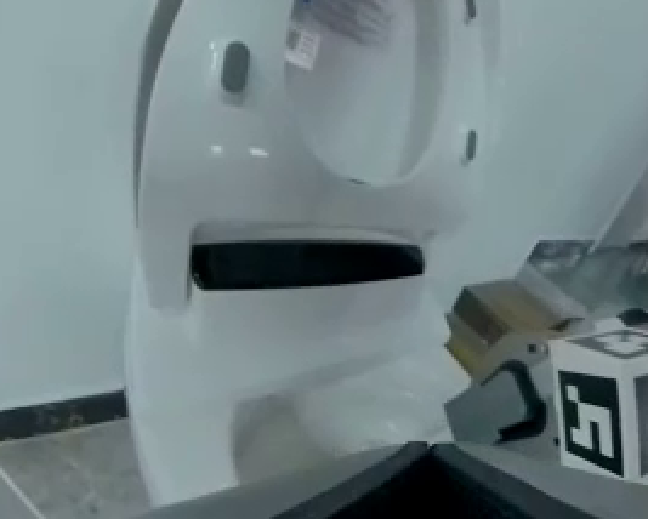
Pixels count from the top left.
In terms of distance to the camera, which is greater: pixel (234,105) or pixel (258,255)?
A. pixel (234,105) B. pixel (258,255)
B
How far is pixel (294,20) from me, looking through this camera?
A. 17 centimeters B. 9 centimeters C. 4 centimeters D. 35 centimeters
D
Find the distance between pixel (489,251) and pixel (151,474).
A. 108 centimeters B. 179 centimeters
A
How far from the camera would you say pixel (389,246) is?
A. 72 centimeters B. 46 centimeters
B
